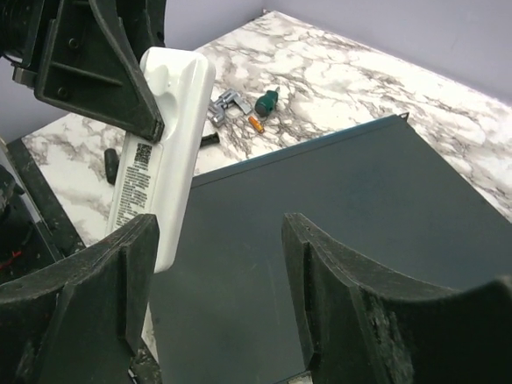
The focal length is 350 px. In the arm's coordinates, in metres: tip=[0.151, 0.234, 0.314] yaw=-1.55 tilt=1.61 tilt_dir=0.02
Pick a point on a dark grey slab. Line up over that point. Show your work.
Dark grey slab: at (370, 182)
Spot straight below the gripper: (251, 369)
Error right in the image ≈ 0.174 m
Error up in the image ≈ 0.224 m
Image right, in the arm's axes = (cos(yaw), sin(yaw)) = (cos(-1.55), sin(-1.55)) = (0.021, -1.000)
Image up, in the arm's axes = (-sin(yaw), cos(yaw)) = (1.000, 0.021)
Move = error right × image right + error up × image up = 0.174 × (0.021, -1.000) + 0.224 × (1.000, 0.021) = (0.228, -0.169) m
Target = tip + move = (0.151, 0.234) + (0.228, -0.169) = (0.379, 0.065) m
Length of the move = √(0.228² + (-0.169)²) = 0.284 m
Lined up before moving (within 0.02 m)? 0.284 ≥ 0.02, so no
